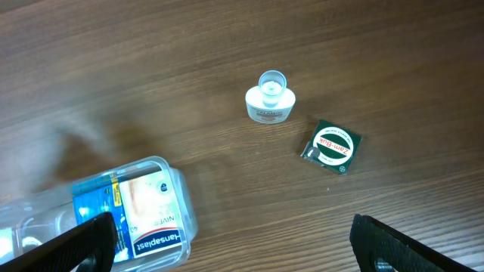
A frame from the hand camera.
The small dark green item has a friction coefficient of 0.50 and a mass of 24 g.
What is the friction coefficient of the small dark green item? The friction coefficient of the small dark green item is 0.50.
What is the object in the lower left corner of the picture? It is a clear container with blue and white packaging inside.
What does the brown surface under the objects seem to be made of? Wood
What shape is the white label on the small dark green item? Oval
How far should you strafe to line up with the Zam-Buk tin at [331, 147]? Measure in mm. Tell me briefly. 132 mm right, approximately.
